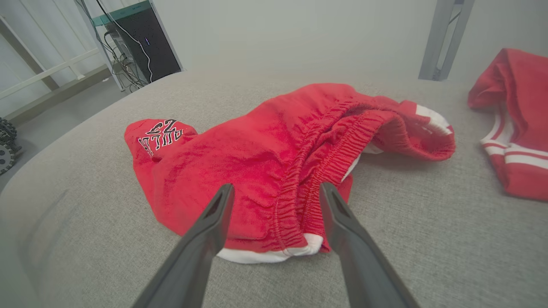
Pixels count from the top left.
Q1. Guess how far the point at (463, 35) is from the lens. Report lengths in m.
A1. The depth is 0.427 m.

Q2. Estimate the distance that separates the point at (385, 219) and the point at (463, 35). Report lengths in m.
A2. About 0.538 m.

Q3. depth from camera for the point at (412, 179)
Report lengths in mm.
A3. Depth: 167 mm.

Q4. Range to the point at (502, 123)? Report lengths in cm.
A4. About 18.4 cm.

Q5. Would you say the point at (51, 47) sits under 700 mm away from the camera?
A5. no

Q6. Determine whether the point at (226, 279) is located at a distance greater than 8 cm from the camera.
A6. yes

